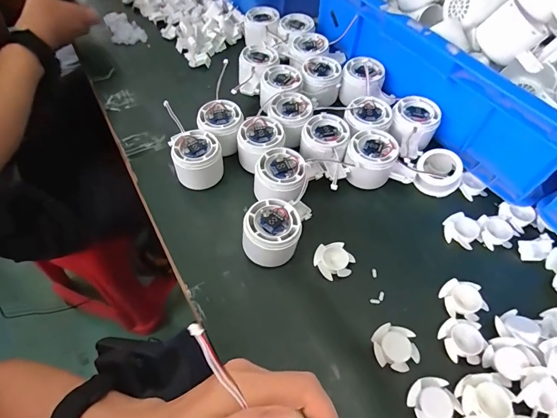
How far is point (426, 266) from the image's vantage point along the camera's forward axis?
395 mm

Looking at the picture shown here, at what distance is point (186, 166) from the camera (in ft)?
1.30

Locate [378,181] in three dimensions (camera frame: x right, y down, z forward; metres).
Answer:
(0.121, -0.034, 0.439)

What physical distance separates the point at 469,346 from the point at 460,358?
0.01 m

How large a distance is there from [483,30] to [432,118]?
116mm

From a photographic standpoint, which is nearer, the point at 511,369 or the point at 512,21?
the point at 511,369

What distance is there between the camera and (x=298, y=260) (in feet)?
1.27

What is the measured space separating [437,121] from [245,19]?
0.35m

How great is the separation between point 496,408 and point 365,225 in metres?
0.20

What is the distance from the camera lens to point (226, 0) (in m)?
0.63

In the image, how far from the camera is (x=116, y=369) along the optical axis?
258mm

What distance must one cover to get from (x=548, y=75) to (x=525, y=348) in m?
0.31

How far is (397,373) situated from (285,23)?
51.3 cm

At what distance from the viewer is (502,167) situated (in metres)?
0.44

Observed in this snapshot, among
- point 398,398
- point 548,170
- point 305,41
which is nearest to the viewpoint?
point 398,398

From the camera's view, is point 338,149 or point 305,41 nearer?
point 338,149

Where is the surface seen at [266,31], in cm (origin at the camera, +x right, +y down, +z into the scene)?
(-2.0, -28.5, 56.9)

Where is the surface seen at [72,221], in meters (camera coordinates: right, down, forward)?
(-0.356, 0.022, 0.589)

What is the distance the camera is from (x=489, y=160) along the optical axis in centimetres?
44.4

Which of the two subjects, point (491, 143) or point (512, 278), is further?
point (491, 143)

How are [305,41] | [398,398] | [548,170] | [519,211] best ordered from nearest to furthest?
[398,398], [548,170], [519,211], [305,41]

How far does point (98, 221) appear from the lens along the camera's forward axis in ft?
2.01

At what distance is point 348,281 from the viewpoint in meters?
0.38
